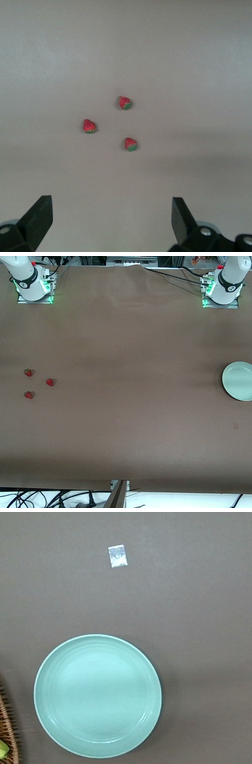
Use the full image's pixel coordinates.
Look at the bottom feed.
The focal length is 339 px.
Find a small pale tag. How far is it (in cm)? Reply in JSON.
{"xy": [117, 556], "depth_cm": 50.3}
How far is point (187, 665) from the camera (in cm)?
53.7
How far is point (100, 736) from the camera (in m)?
0.554
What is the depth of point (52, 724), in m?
0.538
